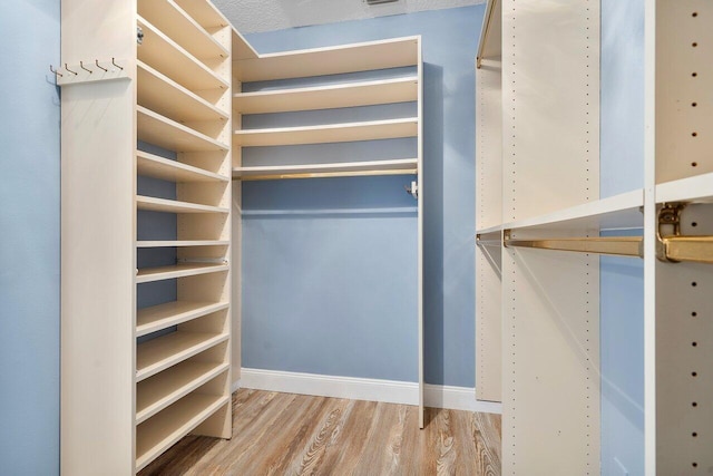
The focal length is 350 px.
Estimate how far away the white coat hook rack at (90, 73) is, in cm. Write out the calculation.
Edges: (52, 74), (129, 66)
Actual size ≈ 29.1 cm
Size in the image = √((129 - 52)² + (74 - 66)²) = 77 px
Distance from the camera = focal length · actual size / size in the image = 350 · 29.1 / 77 = 132.3 cm
